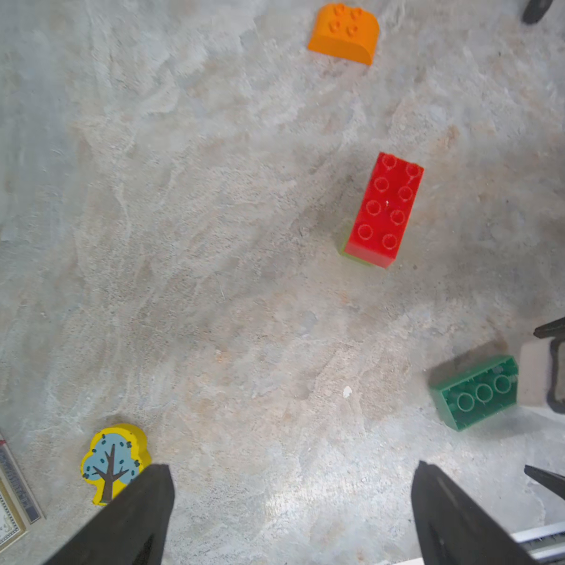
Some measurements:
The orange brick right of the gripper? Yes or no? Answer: Yes.
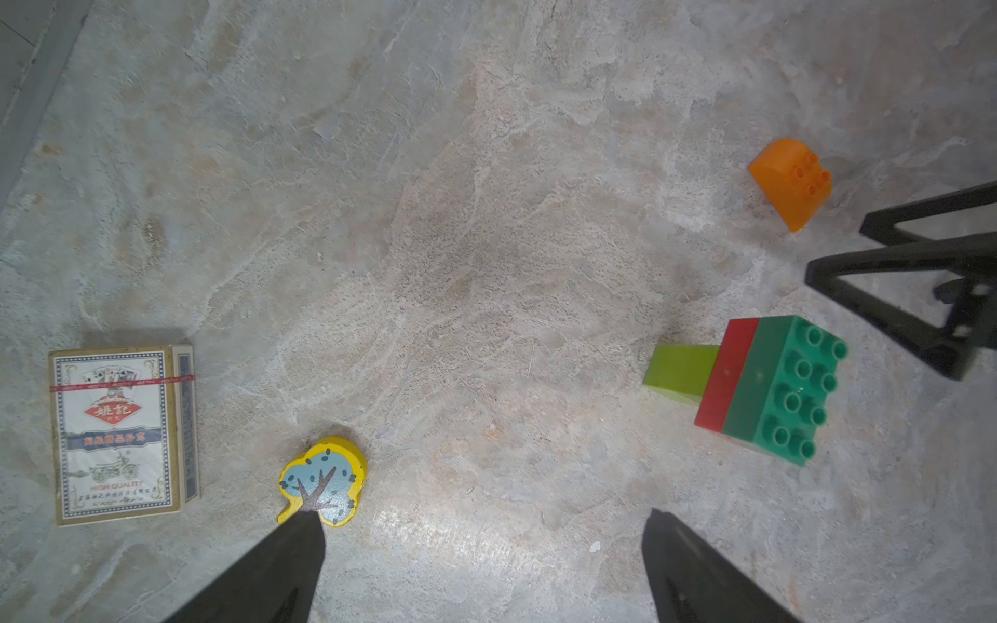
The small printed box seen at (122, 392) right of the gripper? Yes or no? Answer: No.
